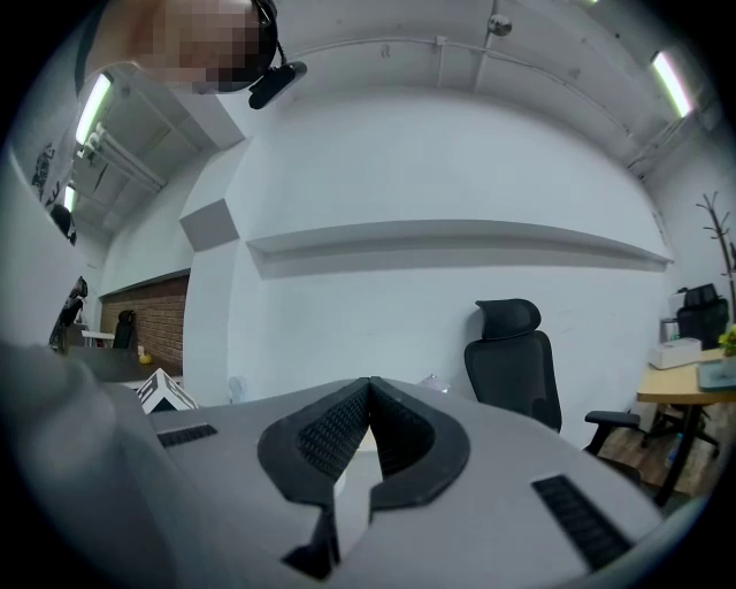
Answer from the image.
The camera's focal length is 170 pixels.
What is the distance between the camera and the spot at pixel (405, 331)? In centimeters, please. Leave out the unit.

72.9

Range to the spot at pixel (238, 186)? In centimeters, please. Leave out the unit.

64.4

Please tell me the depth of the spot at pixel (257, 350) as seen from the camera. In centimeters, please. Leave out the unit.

75.4

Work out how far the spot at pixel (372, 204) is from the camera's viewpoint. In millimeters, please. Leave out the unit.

689

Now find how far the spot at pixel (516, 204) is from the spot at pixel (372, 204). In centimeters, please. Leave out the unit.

70.2

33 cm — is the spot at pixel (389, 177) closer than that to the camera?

No.

